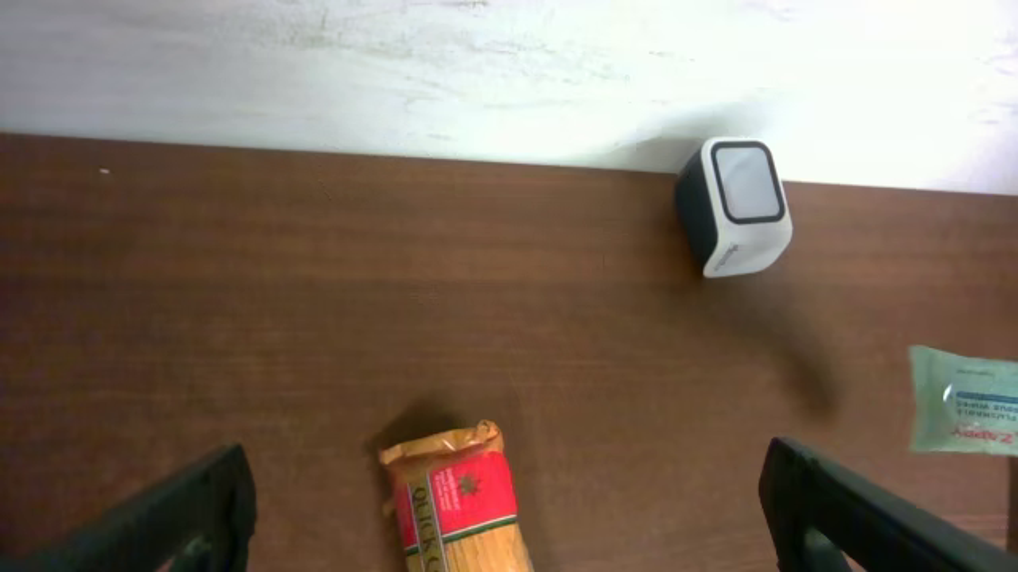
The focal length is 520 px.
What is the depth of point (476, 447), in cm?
36.2
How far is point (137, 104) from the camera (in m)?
0.457
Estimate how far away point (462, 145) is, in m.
0.540
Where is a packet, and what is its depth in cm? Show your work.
Location: (454, 499)
Endpoints: (399, 520), (512, 495)
Size in pixels = sqrt((512 - 399)^2 + (520 - 495)^2) = 116 px
True size: about 7.9 cm
Depth = focal length * true size / size in pixels = 520 * 7.9 / 116 = 35.4 cm
